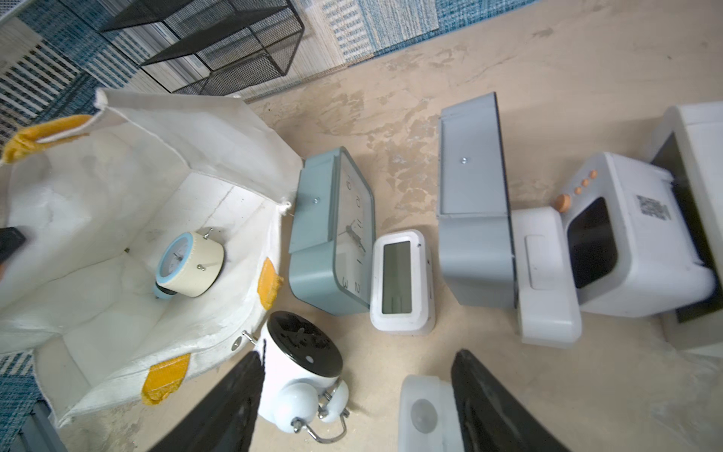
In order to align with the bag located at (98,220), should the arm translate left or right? left
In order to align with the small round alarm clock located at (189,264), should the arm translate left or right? left
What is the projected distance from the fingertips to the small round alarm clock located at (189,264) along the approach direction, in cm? ~23.1 centimetres
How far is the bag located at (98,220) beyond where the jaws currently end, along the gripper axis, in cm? ~19.6 centimetres
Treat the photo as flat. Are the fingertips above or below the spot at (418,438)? above
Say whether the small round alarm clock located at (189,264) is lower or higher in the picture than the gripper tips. higher
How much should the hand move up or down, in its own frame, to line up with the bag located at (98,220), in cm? 3.9 centimetres down
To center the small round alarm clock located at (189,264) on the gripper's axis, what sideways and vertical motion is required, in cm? 23.8 centimetres to the left, 11.9 centimetres down
